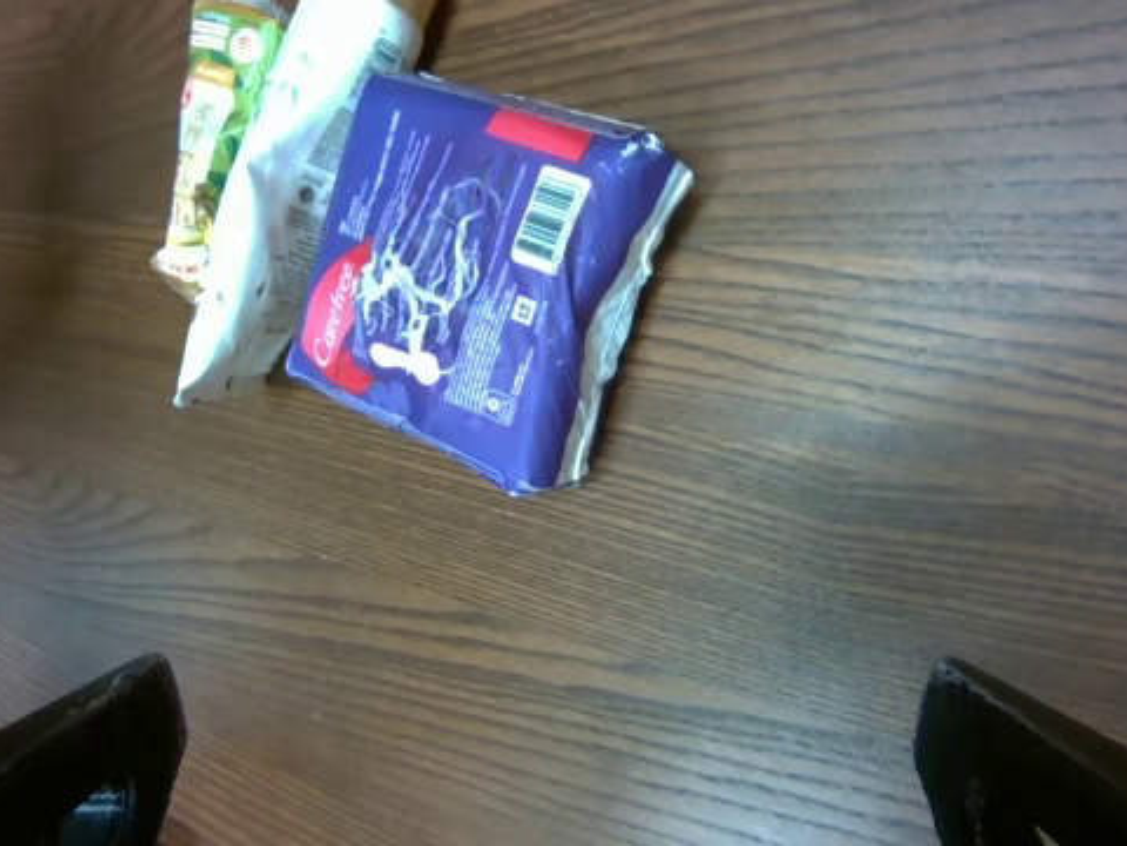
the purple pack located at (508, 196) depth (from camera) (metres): 0.255
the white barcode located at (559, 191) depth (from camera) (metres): 0.248
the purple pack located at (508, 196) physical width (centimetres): 12.6
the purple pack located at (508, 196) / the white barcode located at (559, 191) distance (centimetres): 1.8
